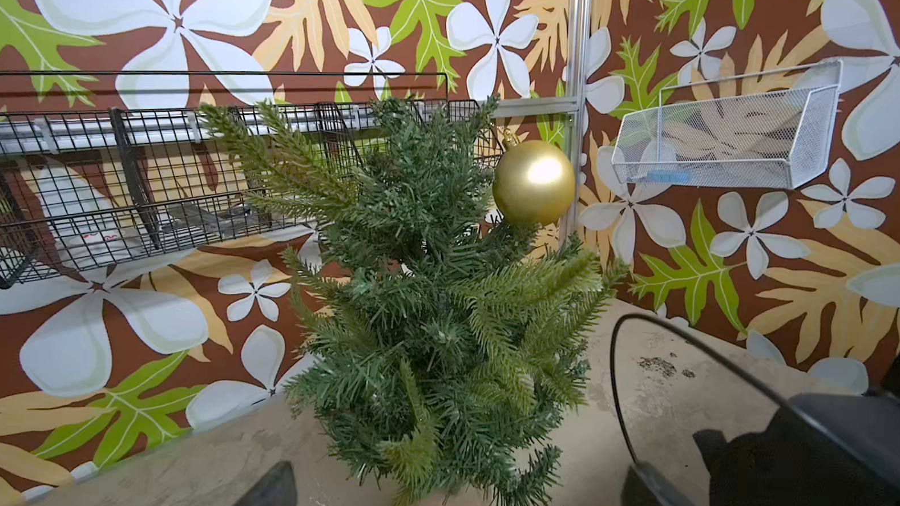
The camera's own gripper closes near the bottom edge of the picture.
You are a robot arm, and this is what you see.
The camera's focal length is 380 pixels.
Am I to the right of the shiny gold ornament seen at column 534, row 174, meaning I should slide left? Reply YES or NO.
NO.
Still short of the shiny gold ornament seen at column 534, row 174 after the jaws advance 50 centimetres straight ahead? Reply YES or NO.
NO.
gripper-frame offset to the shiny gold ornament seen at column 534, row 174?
Right 4.8 centimetres, up 2.6 centimetres, forward 19.0 centimetres.
